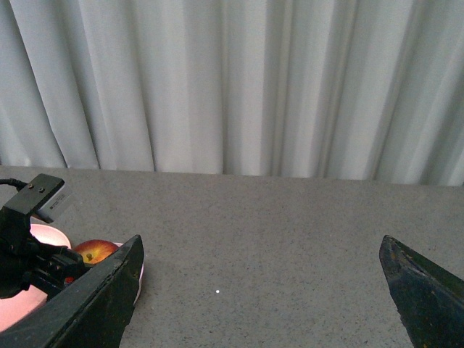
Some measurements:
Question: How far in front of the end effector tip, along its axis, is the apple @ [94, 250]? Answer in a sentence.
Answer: The gripper's remaining advance to be level with the apple @ [94, 250] is 20.4 cm.

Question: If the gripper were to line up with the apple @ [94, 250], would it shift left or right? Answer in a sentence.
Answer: Relative to my fingers, the apple @ [94, 250] is on my left.

